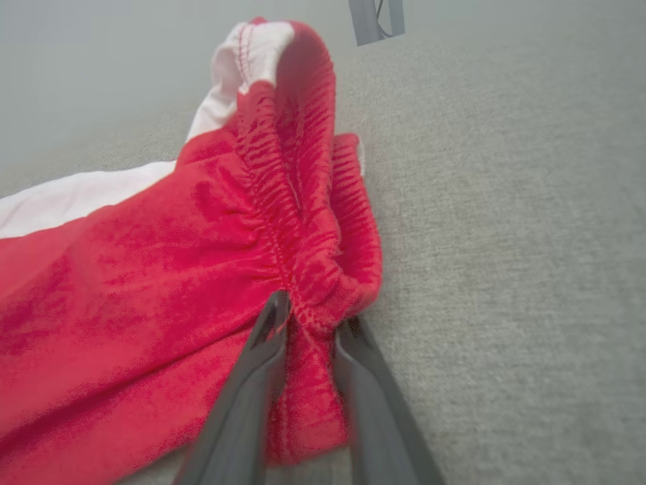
The camera sees the gathered waistband at (306, 203) at a depth of 105 millimeters.
Between the surface at (40, 36) and the surface at (525, 303), the one lying at greater depth is the surface at (40, 36).
Of the surface at (13, 142) and the surface at (632, 252), the more distant from the viewpoint is the surface at (13, 142).
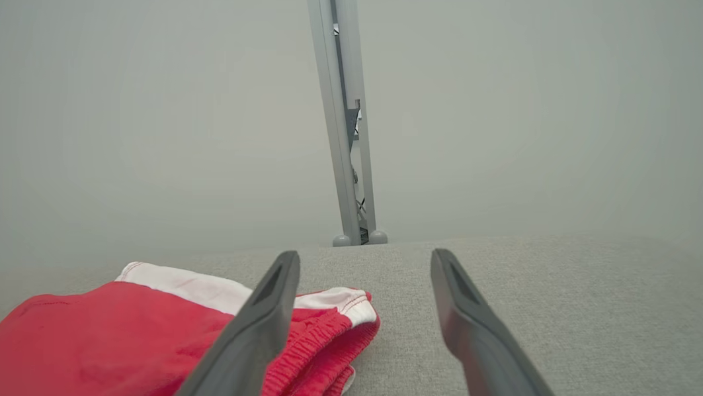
The camera sees the post at (344, 105) at a depth of 607 millimeters.
Between the surface at (164, 12) and the garment at (103, 350), the one lying at greater depth is the surface at (164, 12).
Of the surface at (433, 87) and the surface at (636, 389), the more distant from the viewpoint is the surface at (433, 87).
